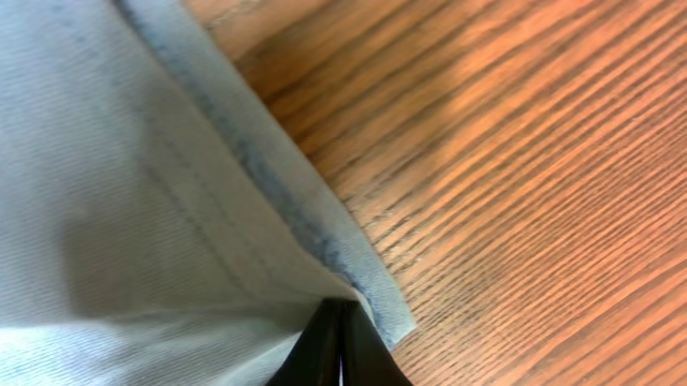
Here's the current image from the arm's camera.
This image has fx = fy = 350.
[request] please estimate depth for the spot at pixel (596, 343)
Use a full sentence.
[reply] The estimated depth of the spot at pixel (596, 343) from the camera is 12.8 cm.
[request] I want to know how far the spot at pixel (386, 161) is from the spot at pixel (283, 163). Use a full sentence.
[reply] distance from the spot at pixel (386, 161) to the spot at pixel (283, 163) is roughly 2.6 cm
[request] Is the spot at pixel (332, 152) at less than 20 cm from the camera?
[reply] Yes
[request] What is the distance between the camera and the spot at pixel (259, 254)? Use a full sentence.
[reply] Relative to the camera, the spot at pixel (259, 254) sits at a depth of 8.8 cm.
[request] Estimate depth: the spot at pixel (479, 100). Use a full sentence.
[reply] From where the picture was taken, the spot at pixel (479, 100) is about 8.8 cm away.
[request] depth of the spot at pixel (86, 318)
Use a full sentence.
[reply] Seen from the camera, the spot at pixel (86, 318) lies at a depth of 8.8 cm.
